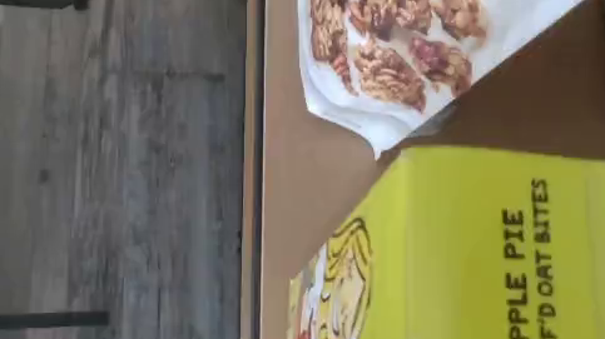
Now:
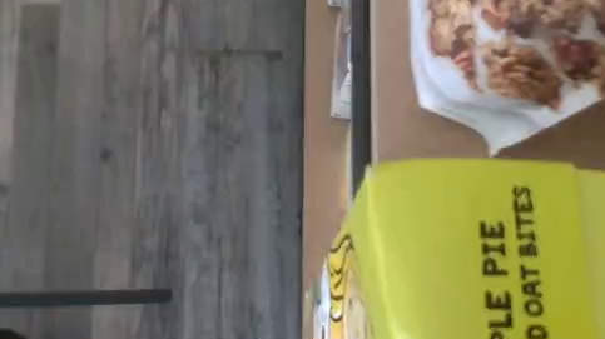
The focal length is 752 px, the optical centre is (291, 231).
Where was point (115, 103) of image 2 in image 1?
[55, 124]
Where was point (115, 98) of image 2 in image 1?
[56, 119]
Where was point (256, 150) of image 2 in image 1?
[197, 172]
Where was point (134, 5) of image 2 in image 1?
[77, 28]
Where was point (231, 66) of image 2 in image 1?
[173, 89]
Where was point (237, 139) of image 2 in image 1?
[178, 161]
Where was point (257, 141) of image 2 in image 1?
[198, 164]
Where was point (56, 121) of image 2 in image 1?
out of view
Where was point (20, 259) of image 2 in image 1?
out of view
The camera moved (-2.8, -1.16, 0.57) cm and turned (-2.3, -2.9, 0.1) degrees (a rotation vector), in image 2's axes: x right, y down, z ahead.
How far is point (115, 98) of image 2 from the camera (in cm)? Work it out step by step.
Same point in image 1: (56, 119)
Lens distortion: small
Corrected for the turn = (56, 119) rotated by (2.3, 2.9, -0.1) degrees = (96, 90)
Parallax in x = 96 - 115 = -19 px
Pixels from centre = 96 - 291 = -195 px
Depth = (focal length * move right - pixels from centre * move ahead) / parallax = (752 * (-2.8) - (-195) * 0.57) / (-19) = (-2105.6 - (-111.15)) / (-19) = -1994.45 / (-19) = 105.0 cm
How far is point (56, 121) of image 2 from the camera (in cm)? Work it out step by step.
Same point in image 1: out of view, so can't triangulate
Depth ≈ 104.2 cm
